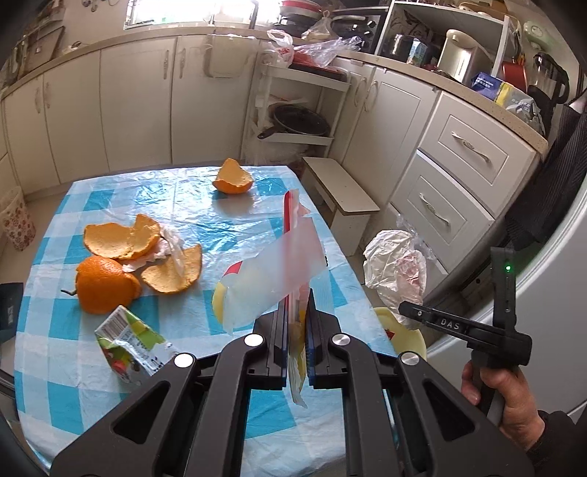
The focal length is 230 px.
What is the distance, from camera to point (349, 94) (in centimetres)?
82.4

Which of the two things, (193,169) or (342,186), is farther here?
(342,186)

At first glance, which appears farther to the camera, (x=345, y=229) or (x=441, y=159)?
(x=345, y=229)

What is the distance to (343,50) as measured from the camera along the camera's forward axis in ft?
2.35

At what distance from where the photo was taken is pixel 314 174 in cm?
86.6

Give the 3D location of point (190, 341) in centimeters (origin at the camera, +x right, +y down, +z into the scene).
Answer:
(-10.4, 10.5, 19.8)

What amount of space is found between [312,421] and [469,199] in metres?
0.61

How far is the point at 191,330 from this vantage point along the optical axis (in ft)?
0.68

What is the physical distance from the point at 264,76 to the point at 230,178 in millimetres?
647

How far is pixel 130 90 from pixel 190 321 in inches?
41.26

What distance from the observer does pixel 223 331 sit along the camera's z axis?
21.6 cm

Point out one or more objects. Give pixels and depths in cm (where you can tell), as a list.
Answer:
- red-and-yellow snack packet (290, 264)
- crushed carton (128, 345): 14.1 cm

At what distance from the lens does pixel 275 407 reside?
0.553 feet

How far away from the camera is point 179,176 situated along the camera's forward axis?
1.249 ft

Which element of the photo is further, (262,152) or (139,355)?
(262,152)

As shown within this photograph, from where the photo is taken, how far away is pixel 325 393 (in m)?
0.18

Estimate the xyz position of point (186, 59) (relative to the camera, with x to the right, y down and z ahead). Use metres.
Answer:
(-0.448, -0.759, 0.654)

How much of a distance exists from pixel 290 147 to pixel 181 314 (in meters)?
0.92
